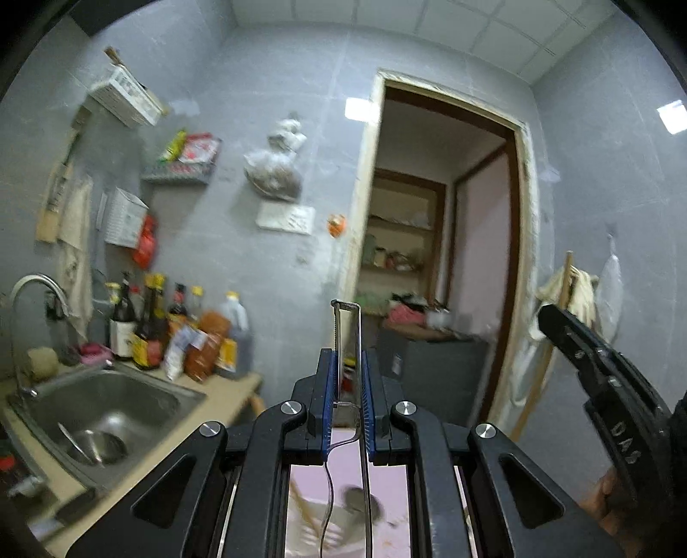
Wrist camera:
From point [355, 236], how far is point [332, 177]?
1) 21.2cm
2) 14.0cm
1)
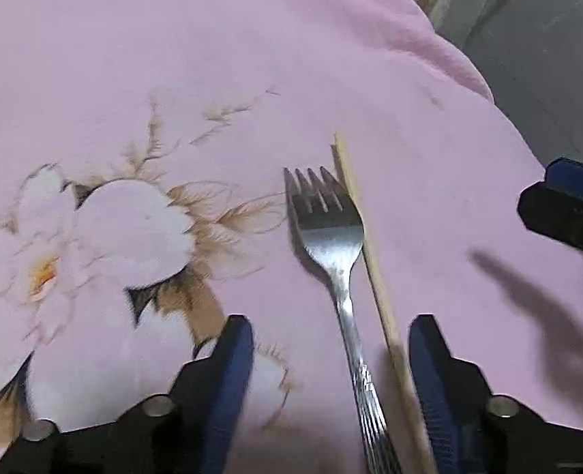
From point [46, 332], how far is point [559, 35]?
1) 42.5cm
2) 87.9cm
2)
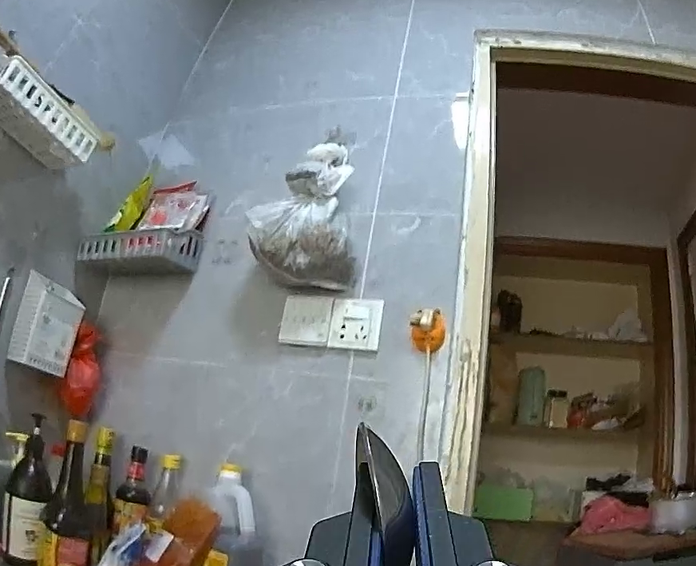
From point [605, 304], how far is point [622, 318]?
1) 13.0cm
2) 8.2cm
3) 5.2cm
4) 3.3cm
1)
